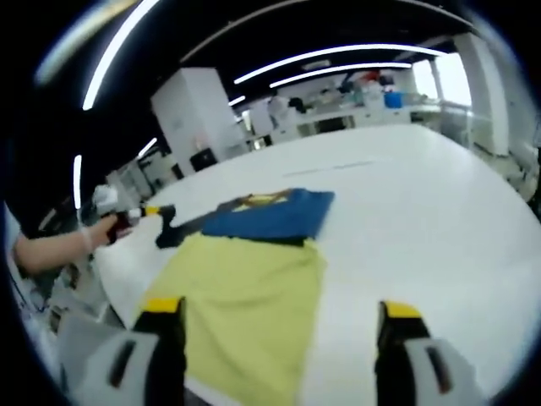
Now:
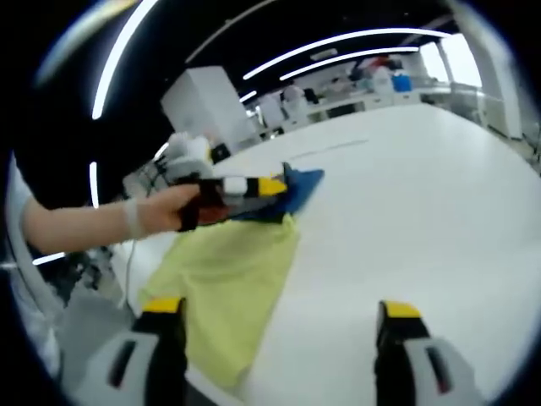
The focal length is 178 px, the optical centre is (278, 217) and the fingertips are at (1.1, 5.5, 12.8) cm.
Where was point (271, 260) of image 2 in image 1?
[299, 285]
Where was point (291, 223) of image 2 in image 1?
[314, 248]
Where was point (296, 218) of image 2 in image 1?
[318, 243]
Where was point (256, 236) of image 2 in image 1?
[275, 258]
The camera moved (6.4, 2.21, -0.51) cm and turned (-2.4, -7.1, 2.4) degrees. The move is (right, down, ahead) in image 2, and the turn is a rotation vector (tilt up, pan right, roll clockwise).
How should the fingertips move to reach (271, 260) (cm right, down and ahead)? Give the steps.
Match in image 1: (299, 285)
Lens distortion: small
Without the rotation = (299, 285) rotated by (2.4, 7.1, -2.4) degrees = (324, 277)
Shift in x = 324 - 271 = 53 px
Pixels from centre = 324 - 278 = 46 px
Depth = (focal length * move right - pixels from centre * move ahead) / shift = (178 * 6.4 - 46 * (-0.51)) / 53 = (1139.2 - (-23.46)) / 53 = 1162.66 / 53 = 21.9 cm
Right of the camera = (x - centre x) * depth / focal length = (271 - 278) * 21.9 / 178 = -0.9 cm
Down from the camera = (y - centre y) * depth / focal length = (260 - 217) * 21.9 / 178 = 5.3 cm
Offset = (right, down, depth) - fingertips = (-0.9, 5.3, 21.9) - (1.1, 5.5, 12.8) = (-2.0, -0.2, 9.1) cm
Between the fingers? no
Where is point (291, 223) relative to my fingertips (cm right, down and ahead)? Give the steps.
Match in image 1: (314, 248)
Lens distortion: small
Without the rotation = (314, 248) rotated by (2.4, 7.1, -2.4) degrees = (339, 239)
Shift in x = 339 - 291 = 48 px
Pixels from centre = 339 - 278 = 61 px
Depth = (focal length * move right - pixels from centre * move ahead) / shift = (178 * 6.4 - 61 * (-0.51)) / 48 = (1139.2 - (-31.11)) / 48 = 1170.31 / 48 = 24.4 cm
Right of the camera = (x - centre x) * depth / focal length = (291 - 278) * 24.4 / 178 = 1.8 cm
Down from the camera = (y - centre y) * depth / focal length = (223 - 217) * 24.4 / 178 = 0.8 cm
Offset = (right, down, depth) - fingertips = (1.8, 0.8, 24.4) - (1.1, 5.5, 12.8) = (0.7, -4.7, 11.6) cm
Between the fingers? no
